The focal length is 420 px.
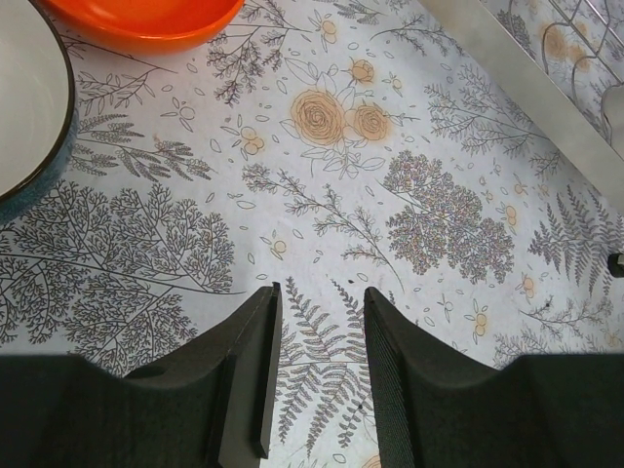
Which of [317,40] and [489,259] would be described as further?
[489,259]

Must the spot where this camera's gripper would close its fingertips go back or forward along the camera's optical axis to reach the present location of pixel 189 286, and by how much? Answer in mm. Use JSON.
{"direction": "forward", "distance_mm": 80}

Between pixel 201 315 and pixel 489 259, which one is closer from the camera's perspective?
pixel 201 315

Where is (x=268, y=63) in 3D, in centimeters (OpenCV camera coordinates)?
(-2.8, -11.0, 27.4)

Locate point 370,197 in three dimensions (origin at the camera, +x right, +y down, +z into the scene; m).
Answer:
(0.040, -0.025, 0.286)

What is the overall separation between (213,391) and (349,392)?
0.672 feet

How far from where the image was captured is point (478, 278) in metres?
0.311

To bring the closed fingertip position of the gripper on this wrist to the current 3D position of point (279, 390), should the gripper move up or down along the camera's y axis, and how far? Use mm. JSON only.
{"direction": "down", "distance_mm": 68}

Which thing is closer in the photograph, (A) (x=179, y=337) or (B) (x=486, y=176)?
(A) (x=179, y=337)

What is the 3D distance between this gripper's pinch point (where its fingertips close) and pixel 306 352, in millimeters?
110

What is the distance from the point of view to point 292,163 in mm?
267

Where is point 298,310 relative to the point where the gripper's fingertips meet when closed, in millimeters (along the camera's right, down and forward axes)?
(-10, 25, 101)

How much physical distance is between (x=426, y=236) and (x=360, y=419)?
0.132m

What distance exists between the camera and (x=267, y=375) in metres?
0.119

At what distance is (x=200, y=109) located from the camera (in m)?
0.250

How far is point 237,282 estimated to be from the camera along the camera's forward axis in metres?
0.239

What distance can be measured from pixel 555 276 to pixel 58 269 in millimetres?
358

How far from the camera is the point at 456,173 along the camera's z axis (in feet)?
1.056

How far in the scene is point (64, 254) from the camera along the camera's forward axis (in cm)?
20.8

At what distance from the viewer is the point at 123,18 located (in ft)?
0.755

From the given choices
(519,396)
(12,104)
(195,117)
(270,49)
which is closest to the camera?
(519,396)

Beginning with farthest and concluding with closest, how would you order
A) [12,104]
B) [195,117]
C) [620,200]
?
[620,200]
[195,117]
[12,104]

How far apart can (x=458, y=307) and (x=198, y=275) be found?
183 mm

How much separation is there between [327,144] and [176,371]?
8.89 inches

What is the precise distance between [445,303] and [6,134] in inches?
10.86

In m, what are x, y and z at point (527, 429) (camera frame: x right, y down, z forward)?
(0.018, 0.017, 0.035)

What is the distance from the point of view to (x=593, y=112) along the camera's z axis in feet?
1.354
